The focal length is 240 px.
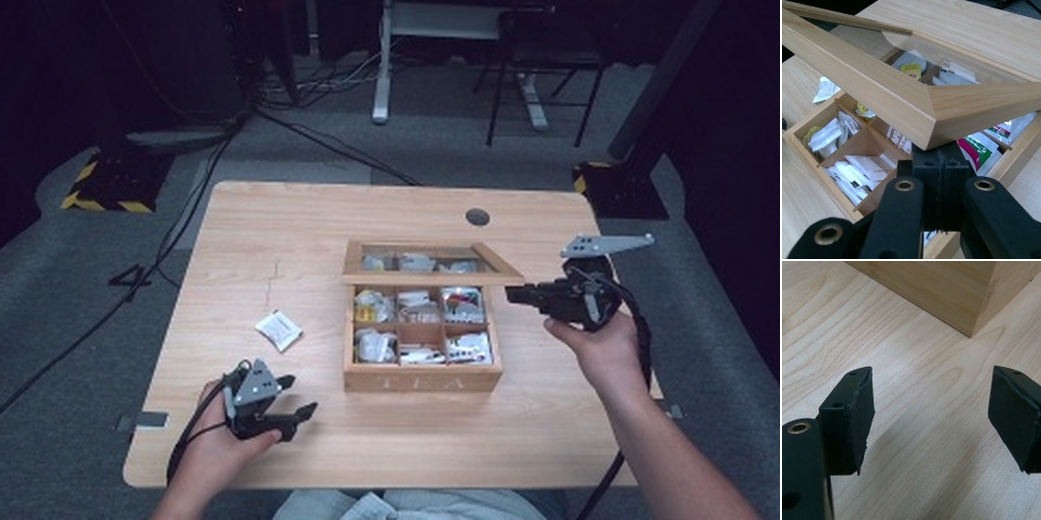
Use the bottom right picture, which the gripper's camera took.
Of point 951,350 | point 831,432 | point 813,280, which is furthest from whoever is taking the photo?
point 813,280

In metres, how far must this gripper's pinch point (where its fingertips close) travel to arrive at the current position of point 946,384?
0.027

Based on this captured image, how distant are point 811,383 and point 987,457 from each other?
0.100 meters

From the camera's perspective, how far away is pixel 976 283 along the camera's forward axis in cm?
12.1

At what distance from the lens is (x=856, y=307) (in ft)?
0.530

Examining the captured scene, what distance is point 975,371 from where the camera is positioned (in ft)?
0.450

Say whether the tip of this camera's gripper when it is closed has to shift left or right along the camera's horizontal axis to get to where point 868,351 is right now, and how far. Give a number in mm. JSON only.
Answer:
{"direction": "left", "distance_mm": 33}

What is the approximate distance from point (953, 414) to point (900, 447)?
3.2cm

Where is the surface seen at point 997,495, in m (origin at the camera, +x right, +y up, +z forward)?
(0.038, -0.047, 0.102)

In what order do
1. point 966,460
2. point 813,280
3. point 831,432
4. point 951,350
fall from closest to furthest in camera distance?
point 831,432 → point 966,460 → point 951,350 → point 813,280

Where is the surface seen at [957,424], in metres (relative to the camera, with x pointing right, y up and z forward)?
(0.024, -0.017, 0.120)

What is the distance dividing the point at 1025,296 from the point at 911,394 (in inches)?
4.79

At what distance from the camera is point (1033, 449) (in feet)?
0.225

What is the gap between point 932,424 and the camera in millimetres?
119

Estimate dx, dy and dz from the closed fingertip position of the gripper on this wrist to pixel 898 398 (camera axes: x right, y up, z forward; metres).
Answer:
(-0.014, -0.009, 0.019)

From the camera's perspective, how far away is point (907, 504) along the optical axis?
0.100 meters

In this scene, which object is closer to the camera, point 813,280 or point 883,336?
point 883,336

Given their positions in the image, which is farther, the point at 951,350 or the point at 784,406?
the point at 951,350

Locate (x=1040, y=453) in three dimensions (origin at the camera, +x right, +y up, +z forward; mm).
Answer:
(39, -19, 69)

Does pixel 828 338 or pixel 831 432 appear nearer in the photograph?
pixel 831 432

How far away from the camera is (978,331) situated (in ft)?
0.505

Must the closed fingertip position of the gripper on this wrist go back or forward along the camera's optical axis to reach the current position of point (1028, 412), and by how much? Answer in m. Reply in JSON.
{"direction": "back", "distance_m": 0.041}

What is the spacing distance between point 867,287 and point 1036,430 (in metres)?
0.155

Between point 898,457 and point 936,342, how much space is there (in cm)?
7.6

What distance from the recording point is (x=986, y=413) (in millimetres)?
123

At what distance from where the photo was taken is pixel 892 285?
167 millimetres

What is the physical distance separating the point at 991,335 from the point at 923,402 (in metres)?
0.068
